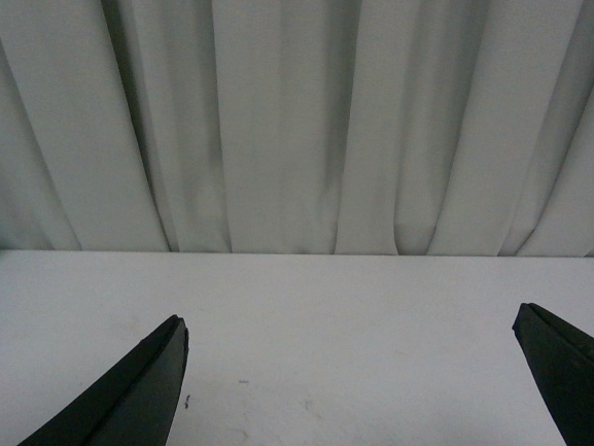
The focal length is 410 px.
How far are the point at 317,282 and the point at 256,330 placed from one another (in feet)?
0.361

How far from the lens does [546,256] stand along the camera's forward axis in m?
0.579

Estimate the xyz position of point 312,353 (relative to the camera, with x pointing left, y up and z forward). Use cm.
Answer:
(-1.6, -13.8, 43.0)

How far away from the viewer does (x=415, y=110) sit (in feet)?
1.485

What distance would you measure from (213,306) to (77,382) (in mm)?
158

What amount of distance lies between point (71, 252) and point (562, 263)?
69.7 centimetres

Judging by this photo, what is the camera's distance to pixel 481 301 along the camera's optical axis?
1.645ft

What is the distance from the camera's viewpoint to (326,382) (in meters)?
0.398

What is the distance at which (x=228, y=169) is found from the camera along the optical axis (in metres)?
0.487

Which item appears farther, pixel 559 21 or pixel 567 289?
pixel 567 289

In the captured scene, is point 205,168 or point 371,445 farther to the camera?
point 205,168

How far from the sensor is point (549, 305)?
1.621 ft

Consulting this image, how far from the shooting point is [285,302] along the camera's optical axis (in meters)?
0.499

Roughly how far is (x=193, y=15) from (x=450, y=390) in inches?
17.46

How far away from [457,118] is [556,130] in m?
0.113

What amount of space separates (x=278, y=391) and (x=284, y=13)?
14.22 inches

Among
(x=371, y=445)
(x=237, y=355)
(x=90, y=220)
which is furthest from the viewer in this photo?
(x=90, y=220)

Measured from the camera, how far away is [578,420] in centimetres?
7.9

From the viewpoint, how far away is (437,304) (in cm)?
49.7

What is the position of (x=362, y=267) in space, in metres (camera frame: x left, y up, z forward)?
(-0.090, -0.061, 0.560)

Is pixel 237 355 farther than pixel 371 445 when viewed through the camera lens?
Yes

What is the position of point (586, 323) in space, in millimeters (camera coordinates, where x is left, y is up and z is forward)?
(-337, -118, 469)

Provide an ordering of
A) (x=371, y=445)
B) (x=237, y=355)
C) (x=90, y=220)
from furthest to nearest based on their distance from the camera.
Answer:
1. (x=90, y=220)
2. (x=237, y=355)
3. (x=371, y=445)
